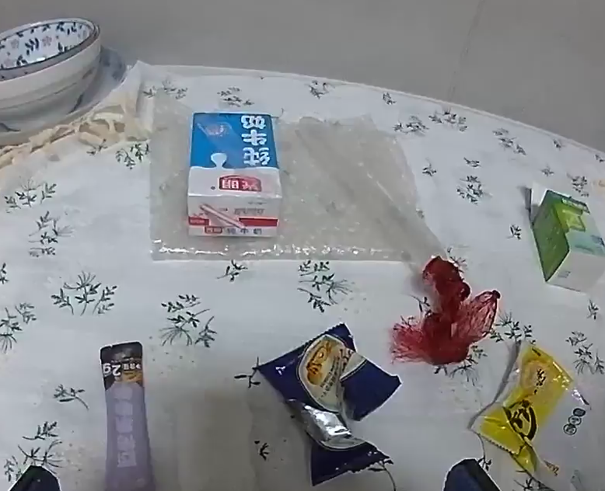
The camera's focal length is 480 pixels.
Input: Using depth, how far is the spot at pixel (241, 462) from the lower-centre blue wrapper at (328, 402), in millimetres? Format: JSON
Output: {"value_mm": 64}
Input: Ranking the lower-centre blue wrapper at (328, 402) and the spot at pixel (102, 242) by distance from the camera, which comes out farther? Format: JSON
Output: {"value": "spot at pixel (102, 242)"}
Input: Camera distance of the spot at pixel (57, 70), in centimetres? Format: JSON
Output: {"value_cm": 37.1}
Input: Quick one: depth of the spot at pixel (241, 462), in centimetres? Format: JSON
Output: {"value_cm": 24.7}
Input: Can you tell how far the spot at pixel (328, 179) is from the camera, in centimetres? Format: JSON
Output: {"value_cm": 41.5}
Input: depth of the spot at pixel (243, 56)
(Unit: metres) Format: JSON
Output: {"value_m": 0.528}
